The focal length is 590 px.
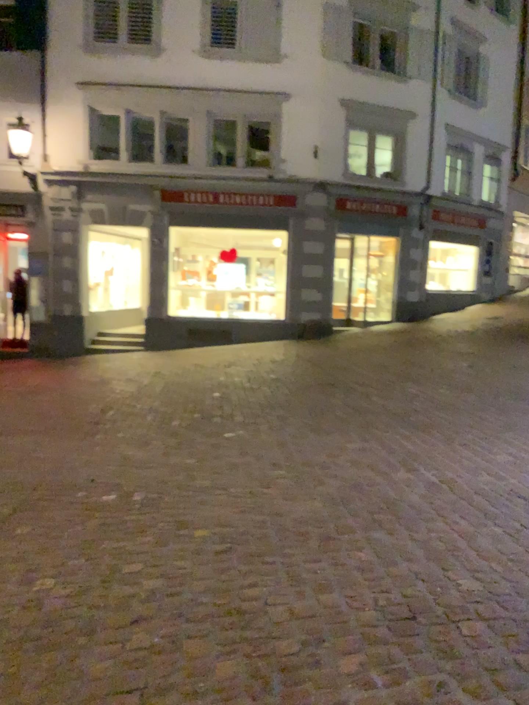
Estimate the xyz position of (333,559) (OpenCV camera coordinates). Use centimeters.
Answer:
(31, 96, 263)

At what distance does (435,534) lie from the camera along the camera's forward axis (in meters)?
2.80

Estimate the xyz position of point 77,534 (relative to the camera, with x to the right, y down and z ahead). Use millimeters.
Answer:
(-999, 1017, 3164)

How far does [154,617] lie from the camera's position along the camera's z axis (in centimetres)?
228

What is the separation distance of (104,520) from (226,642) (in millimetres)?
1466

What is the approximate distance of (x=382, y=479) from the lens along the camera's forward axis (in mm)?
3633

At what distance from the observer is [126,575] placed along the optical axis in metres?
2.64

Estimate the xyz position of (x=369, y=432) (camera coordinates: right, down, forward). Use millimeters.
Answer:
(845, 700, 4711)

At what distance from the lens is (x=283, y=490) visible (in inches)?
141

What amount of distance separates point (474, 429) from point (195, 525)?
242 cm

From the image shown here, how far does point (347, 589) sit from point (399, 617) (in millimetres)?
272

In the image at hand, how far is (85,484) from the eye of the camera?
3992mm

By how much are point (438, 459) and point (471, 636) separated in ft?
6.51

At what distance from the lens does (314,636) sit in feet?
6.76

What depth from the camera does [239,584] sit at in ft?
8.11

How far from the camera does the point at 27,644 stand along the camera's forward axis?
2178mm
